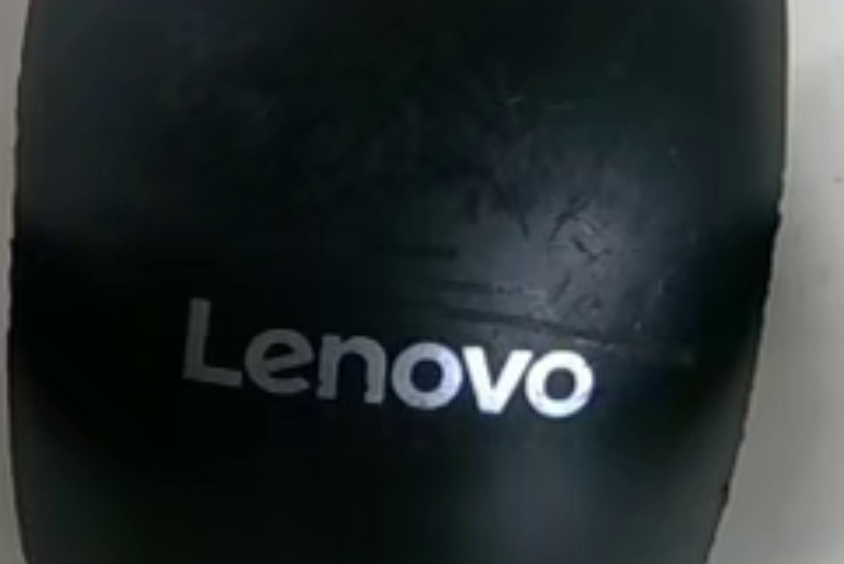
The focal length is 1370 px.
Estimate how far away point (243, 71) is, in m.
0.093
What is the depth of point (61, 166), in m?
0.097
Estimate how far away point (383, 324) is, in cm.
8.8
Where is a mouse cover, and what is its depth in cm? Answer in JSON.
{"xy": [411, 134], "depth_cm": 9.1}
